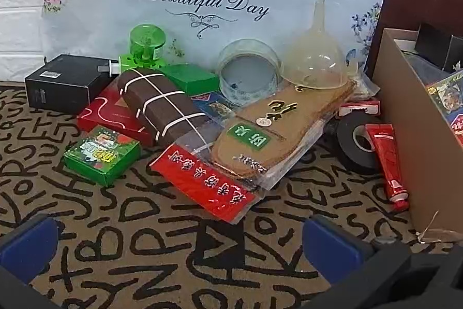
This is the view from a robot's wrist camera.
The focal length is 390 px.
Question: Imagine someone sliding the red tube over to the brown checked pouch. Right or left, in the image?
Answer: left

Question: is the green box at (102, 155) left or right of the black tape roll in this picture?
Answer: left

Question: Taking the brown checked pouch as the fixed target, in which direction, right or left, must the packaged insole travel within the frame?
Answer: left

